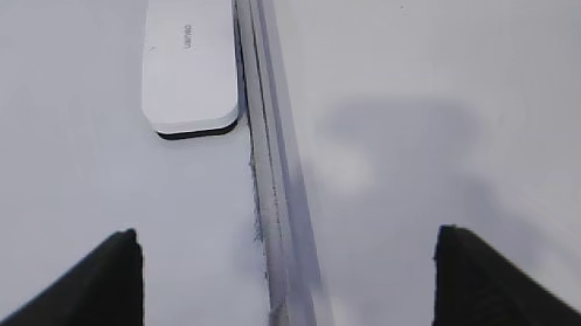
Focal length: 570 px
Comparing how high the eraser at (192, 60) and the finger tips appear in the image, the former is higher.
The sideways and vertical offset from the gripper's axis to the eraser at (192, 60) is 5.6 cm to the left and 3.2 cm down.
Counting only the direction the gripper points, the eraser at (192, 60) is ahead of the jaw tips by 26.6 cm.
